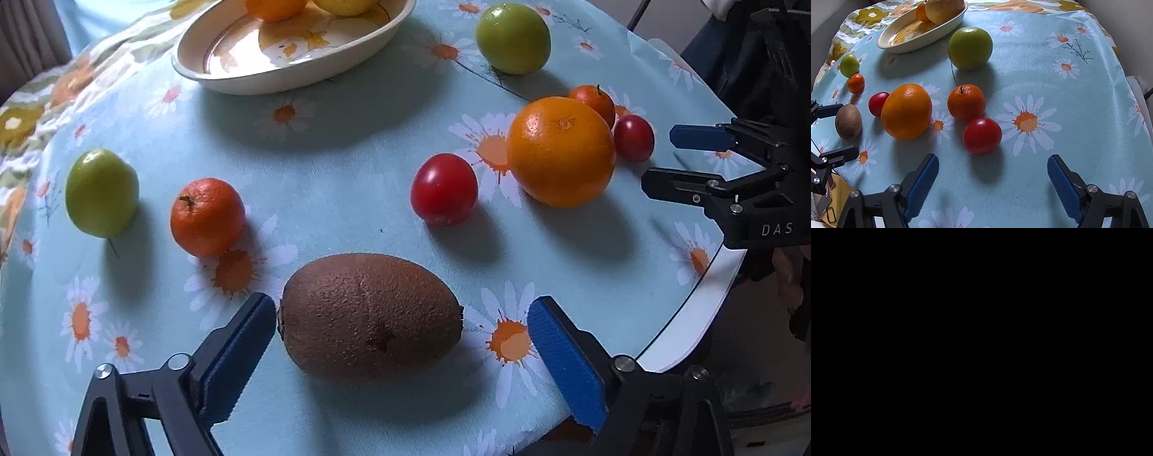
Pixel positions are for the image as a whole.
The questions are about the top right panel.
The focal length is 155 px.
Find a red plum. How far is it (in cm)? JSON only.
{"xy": [982, 135], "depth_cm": 11.8}
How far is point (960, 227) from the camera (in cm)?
10.1
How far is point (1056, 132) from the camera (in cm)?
13.9
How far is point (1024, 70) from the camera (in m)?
0.18
